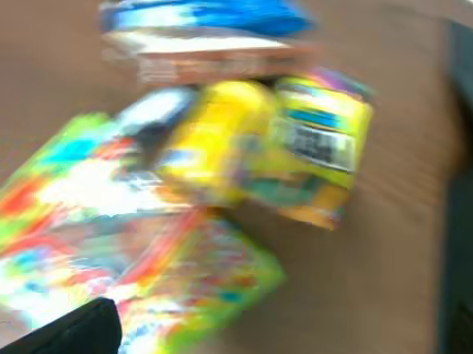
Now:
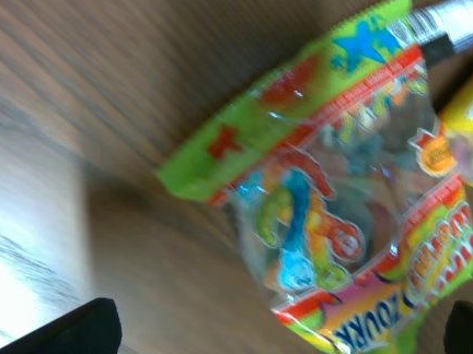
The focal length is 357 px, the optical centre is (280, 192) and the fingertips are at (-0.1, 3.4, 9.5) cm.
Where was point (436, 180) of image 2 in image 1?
[172, 216]
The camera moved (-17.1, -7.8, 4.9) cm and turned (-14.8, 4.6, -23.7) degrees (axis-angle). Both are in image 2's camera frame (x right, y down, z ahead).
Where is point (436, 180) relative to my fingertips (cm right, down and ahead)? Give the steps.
In image 1: (172, 216)
Lens distortion: small
Corrected for the turn = (172, 216) rotated by (14.8, -4.6, 23.7) degrees = (155, 70)
Parallax in x = 155 - 436 = -281 px
Pixels from centre = 155 - 280 = -125 px
Depth = (focal length × move right - pixels from centre × move ahead) / parallax = (357 × (-17.1) - (-125) × 4.9) / (-281) = (-6104.7 - (-612.5)) / (-281) = -5492.2 / (-281) = 19.5 cm
Right of the camera = (x - centre x) × depth / focal length = (436 - 280) × 19.5 / 357 = 8.5 cm
Down from the camera = (y - centre y) × depth / focal length = (180 - 192) × 19.5 / 357 = -0.7 cm
Offset = (right, down, depth) - fingertips = (8.5, -0.7, 19.5) - (-0.1, 3.4, 9.5) = (8.6, -4.1, 10.0) cm
If I closed now, would that point be between the fingertips? no
